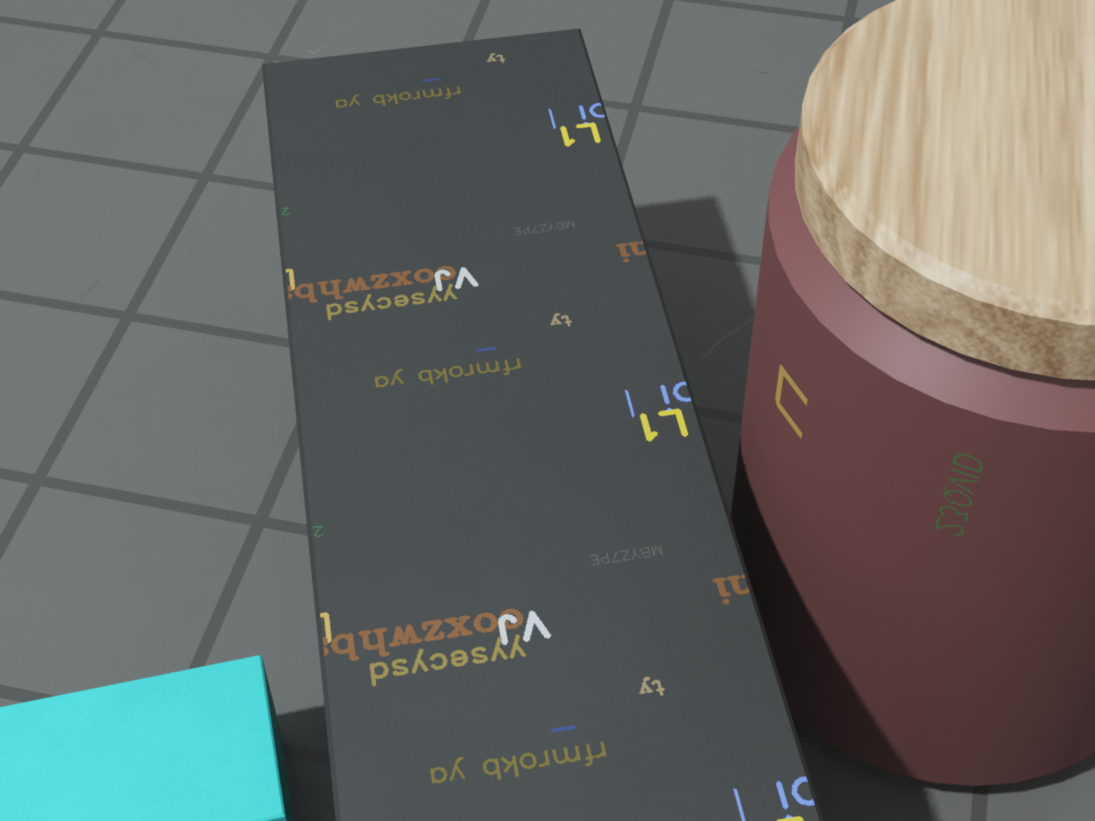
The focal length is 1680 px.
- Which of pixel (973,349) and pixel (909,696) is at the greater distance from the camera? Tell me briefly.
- Pixel (909,696).
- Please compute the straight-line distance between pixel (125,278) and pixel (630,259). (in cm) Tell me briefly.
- Estimated: 15.6 cm.
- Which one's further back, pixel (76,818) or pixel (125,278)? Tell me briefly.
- Pixel (125,278), by depth.
